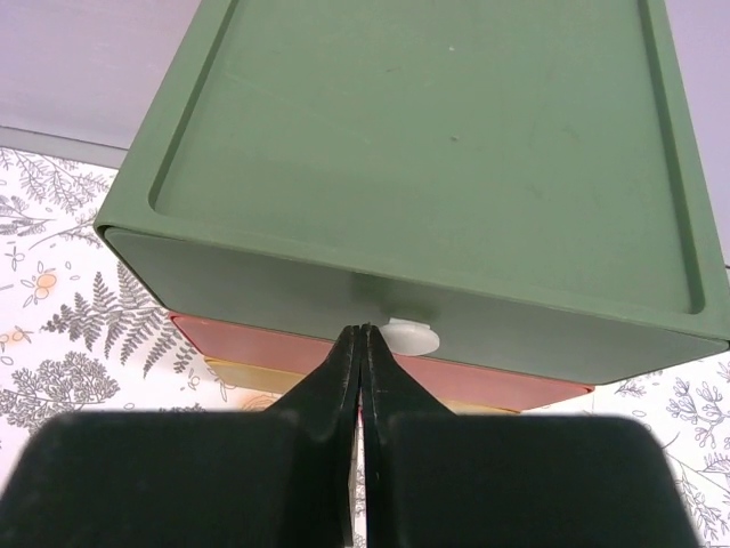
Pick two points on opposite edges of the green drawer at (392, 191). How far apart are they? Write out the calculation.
Physical size ≈ 18.7 cm
Edges: (111, 191), (706, 191)
Apparent size = 706 - 111 = 595 px
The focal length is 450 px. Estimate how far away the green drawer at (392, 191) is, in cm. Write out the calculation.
Distance from the camera = focal length · physical size / apparent size = 450 · 18.7 / 595 = 14.1 cm
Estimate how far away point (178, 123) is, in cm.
13.0
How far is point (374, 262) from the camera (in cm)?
12.3
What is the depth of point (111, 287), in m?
0.335
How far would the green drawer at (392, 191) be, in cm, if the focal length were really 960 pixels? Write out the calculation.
Distance from the camera = focal length · physical size / apparent size = 960 · 18.7 / 595 = 30.2 cm
